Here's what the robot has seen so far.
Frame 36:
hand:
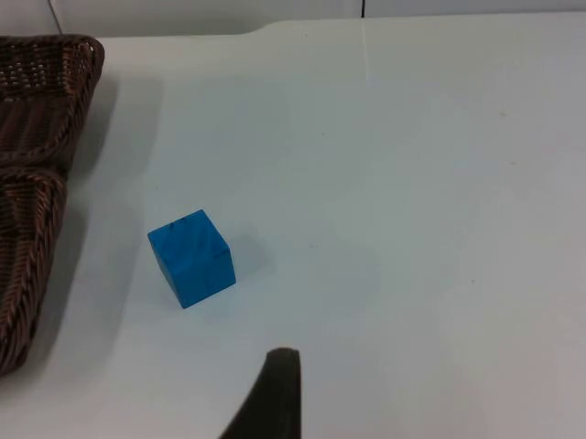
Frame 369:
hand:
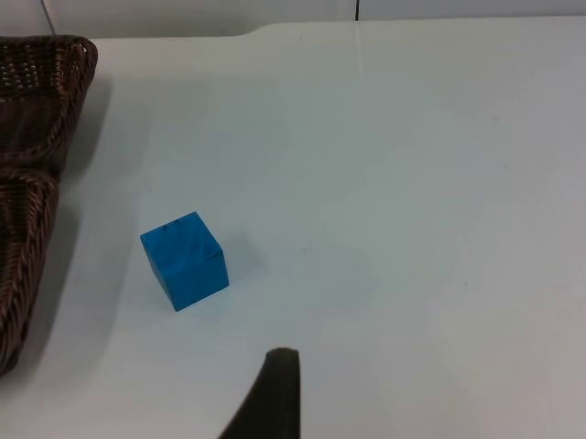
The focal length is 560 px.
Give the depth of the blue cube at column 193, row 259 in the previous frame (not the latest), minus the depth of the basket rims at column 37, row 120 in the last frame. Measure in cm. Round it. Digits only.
-16
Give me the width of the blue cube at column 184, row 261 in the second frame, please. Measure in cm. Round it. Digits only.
5
